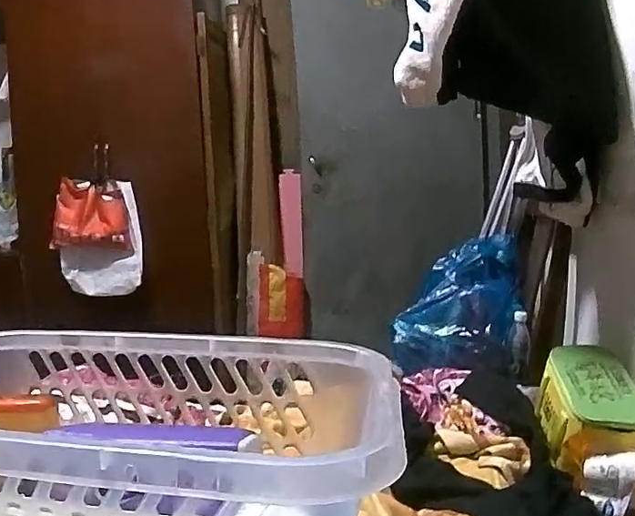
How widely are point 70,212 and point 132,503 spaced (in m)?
2.294

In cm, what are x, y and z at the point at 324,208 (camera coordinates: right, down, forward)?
(2.9, -19.5, 269.8)

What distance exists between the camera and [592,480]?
1.000 meters

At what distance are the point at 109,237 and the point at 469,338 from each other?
4.595 feet

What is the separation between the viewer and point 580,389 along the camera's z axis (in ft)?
3.649

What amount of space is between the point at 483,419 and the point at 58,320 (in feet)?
6.089

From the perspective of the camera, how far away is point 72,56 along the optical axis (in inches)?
93.44

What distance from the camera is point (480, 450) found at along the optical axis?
3.579 feet

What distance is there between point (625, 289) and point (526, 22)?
534 millimetres

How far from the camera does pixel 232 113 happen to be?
8.732ft

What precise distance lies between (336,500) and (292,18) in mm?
2596

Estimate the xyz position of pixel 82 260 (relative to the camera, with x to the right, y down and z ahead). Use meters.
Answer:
(-0.858, -0.005, 2.408)

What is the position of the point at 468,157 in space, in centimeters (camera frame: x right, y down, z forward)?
(60.9, -41.2, 267.2)

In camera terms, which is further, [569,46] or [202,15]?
[202,15]

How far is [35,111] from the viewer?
2.408 metres

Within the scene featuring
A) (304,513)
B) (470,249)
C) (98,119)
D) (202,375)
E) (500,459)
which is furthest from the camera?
(98,119)

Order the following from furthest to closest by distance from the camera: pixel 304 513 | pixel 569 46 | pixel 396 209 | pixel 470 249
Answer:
pixel 396 209 → pixel 470 249 → pixel 569 46 → pixel 304 513

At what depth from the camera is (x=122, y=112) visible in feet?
7.854

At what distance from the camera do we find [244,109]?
2.689 meters

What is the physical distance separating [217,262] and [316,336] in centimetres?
52.1

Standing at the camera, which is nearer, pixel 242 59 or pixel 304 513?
pixel 304 513

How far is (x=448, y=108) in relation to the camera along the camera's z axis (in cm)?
265.3
